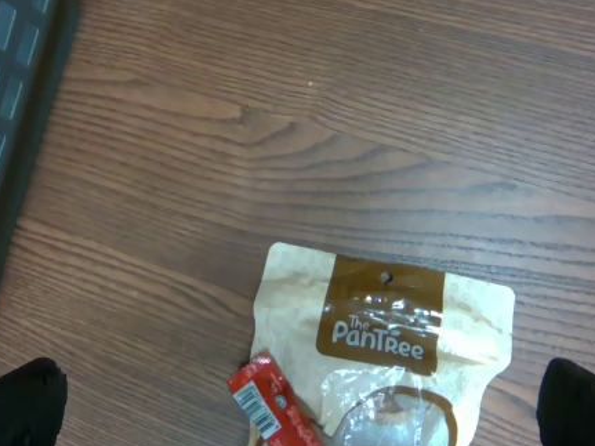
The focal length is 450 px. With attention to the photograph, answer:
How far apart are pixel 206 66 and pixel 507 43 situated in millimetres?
205

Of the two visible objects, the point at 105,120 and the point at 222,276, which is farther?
the point at 105,120

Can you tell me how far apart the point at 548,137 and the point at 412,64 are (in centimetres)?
9.9

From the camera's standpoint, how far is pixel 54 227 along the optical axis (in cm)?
32.5

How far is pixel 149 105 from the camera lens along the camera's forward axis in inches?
12.79

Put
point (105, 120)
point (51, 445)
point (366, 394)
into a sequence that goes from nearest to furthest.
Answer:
point (51, 445)
point (366, 394)
point (105, 120)

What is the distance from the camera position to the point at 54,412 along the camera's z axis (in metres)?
0.090

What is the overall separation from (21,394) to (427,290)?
24.1 cm

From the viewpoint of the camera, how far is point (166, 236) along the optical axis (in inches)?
12.31

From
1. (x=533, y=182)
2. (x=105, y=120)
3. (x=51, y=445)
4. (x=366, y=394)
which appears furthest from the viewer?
(x=105, y=120)

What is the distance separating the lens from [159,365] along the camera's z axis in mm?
304

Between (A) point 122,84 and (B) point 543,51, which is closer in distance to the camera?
(B) point 543,51

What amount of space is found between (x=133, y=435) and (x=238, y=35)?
0.289 metres

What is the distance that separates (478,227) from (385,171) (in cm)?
6.8

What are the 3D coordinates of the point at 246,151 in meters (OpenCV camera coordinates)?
(-0.035, -0.050, 0.311)

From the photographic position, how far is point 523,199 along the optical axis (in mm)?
282

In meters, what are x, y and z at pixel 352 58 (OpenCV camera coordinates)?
(0.038, -0.112, 0.307)

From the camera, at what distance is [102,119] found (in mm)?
329

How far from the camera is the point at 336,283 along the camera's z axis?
0.951 feet

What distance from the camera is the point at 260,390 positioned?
10.90 inches

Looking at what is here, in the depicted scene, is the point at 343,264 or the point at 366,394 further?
the point at 343,264

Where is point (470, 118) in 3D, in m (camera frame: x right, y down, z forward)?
(0.112, -0.068, 0.292)

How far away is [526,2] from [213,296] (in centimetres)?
28.6
